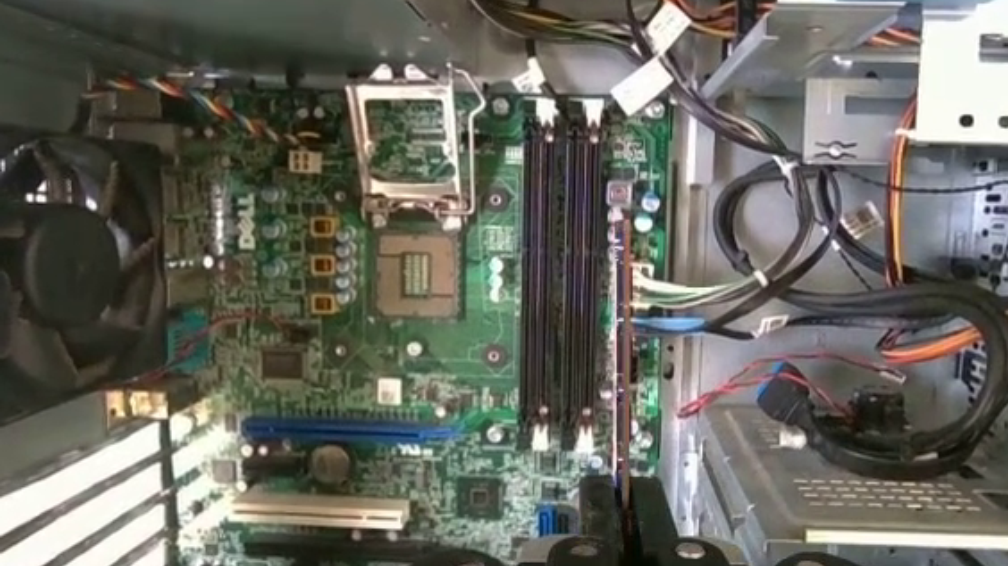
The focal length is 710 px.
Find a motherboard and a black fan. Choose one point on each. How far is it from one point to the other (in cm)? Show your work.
Motherboard: pixel (403, 366), depth ≈ 34.3 cm
Black fan: pixel (81, 200), depth ≈ 24.6 cm
Gap in the image plane ≈ 11.5 cm
Depth gap = 34.3 − 24.6 = 9.7 cm
Total distance = √(gap in the image plane² + depth gap²) = √(11.5² + 9.7²) = 15.0 cm
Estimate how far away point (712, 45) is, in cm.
32.7
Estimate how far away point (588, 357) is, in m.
0.334
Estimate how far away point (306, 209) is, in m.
0.336
